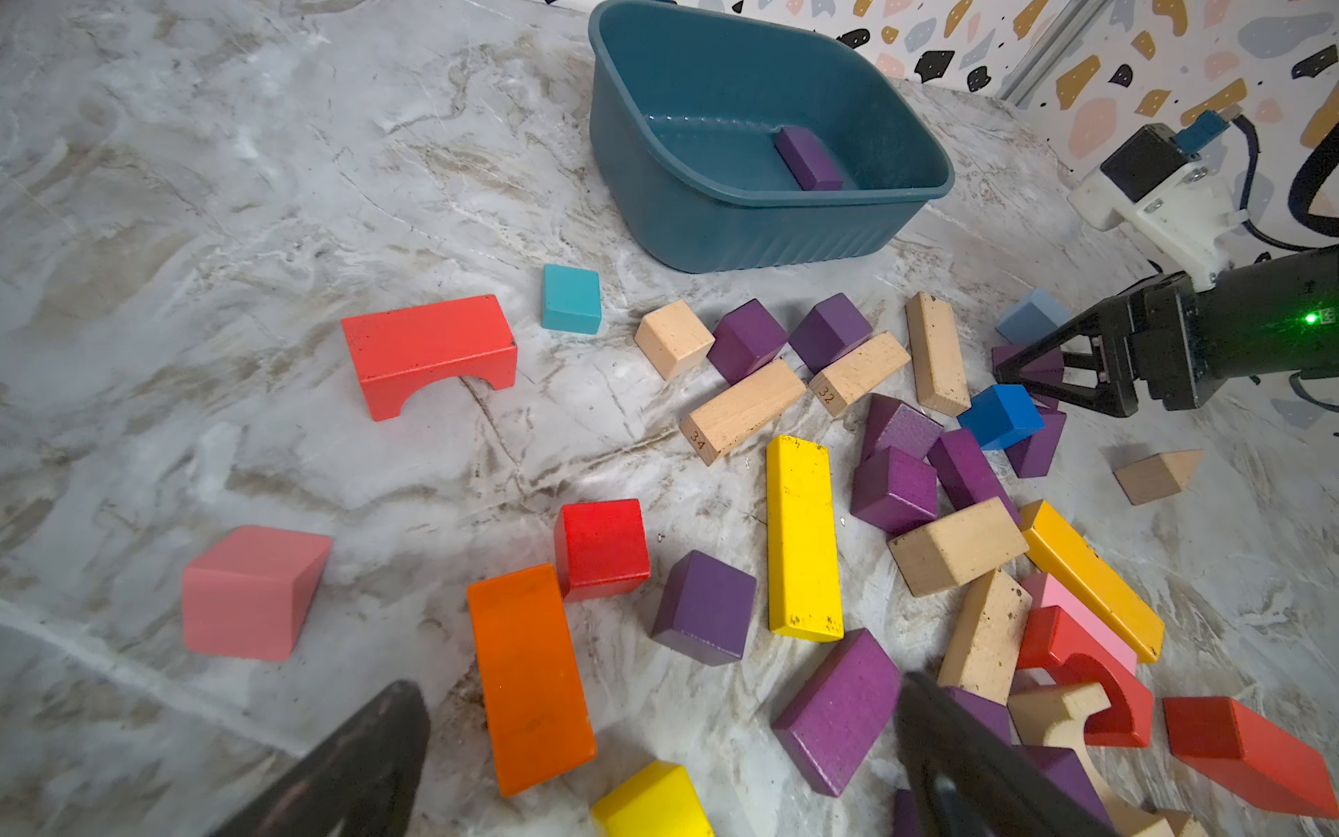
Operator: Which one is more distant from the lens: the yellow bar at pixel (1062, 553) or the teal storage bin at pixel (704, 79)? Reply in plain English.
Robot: Out of the yellow bar at pixel (1062, 553) and the teal storage bin at pixel (704, 79), the one further from the camera is the teal storage bin.
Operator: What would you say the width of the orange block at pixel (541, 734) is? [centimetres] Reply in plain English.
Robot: The orange block at pixel (541, 734) is roughly 2.8 cm across.
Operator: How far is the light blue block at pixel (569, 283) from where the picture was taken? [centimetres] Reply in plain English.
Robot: Seen from the camera, the light blue block at pixel (569, 283) lies at a depth of 23.4 cm.
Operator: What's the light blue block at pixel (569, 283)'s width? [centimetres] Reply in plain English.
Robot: The estimated width of the light blue block at pixel (569, 283) is 2.8 cm.
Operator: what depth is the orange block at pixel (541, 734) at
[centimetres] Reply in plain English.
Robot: The orange block at pixel (541, 734) has a depth from the camera of 14.1 cm.
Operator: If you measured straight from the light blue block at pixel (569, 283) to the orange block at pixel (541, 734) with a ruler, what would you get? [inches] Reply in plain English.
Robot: Measured in 3D, the distance from the light blue block at pixel (569, 283) to the orange block at pixel (541, 734) is 7.1 in.
